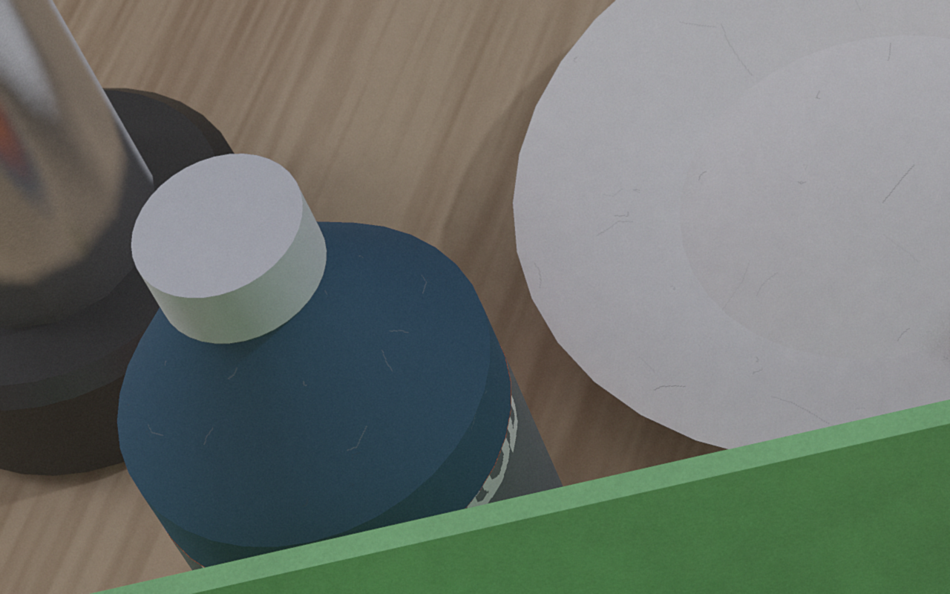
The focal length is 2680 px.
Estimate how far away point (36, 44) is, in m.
0.552
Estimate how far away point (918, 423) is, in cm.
42.0
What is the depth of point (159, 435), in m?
0.465
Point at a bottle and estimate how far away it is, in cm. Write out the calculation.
Position in the image: (309, 373)
Endpoints: (272, 160), (356, 532)
Size in pixels = sqrt((356 - 272)^2 + (532 - 160)^2) = 381 px
Real size ≈ 6.5 cm
Distance = focal length * real size / size in pixels = 2680 * 6.5 / 381 = 45.7 cm
